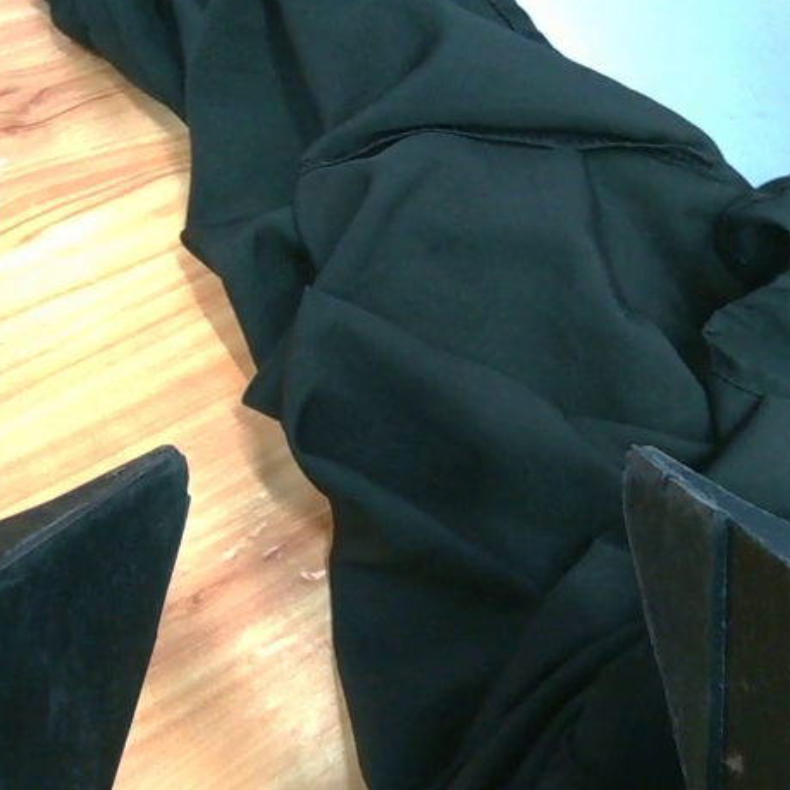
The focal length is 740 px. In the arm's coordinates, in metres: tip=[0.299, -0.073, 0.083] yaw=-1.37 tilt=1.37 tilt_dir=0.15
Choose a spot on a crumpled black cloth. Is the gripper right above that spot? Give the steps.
Crumpled black cloth: at (486, 308)
Spot straight below the gripper: (376, 523)
Gap right in the picture ≈ 0.026 m
Gap up in the picture ≈ 0.057 m
Picture right, in the arm's axes = (cos(yaw), sin(yaw)) = (cos(-1.37), sin(-1.37)) = (0.199, -0.980)
Picture up, in the arm's axes = (-sin(yaw), cos(yaw)) = (0.980, 0.199)
Move = gap right × picture right + gap up × picture up = 0.026 × (0.199, -0.980) + 0.057 × (0.980, 0.199) = (0.061, -0.014) m
New position = tip + move = (0.299, -0.073) + (0.061, -0.014) = (0.360, -0.087) m
Length of the move = √(0.061² + (-0.014)²) = 0.063 m
Lined up (within 0.02 m)? 0.063 ≥ 0.02, so no
